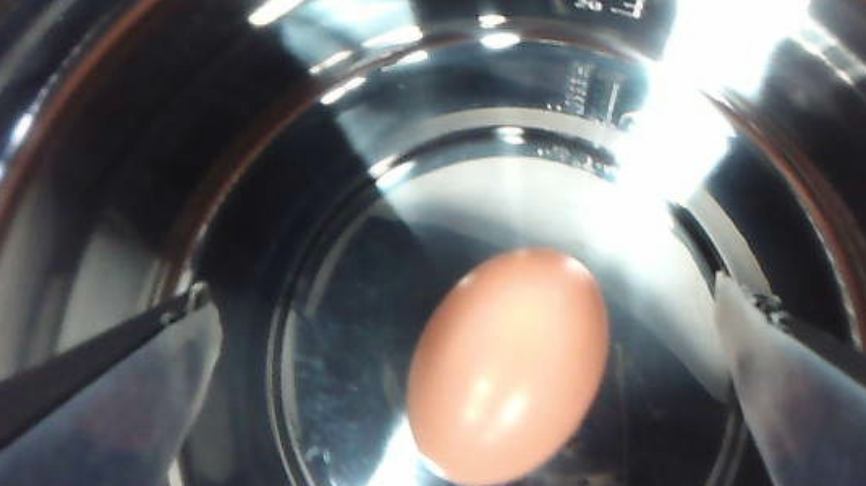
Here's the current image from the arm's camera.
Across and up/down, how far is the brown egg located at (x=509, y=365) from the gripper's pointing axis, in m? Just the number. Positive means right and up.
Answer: [0.008, -0.028]
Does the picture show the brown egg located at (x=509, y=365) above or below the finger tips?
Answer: below
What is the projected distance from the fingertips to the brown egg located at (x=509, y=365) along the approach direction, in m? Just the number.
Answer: 0.020
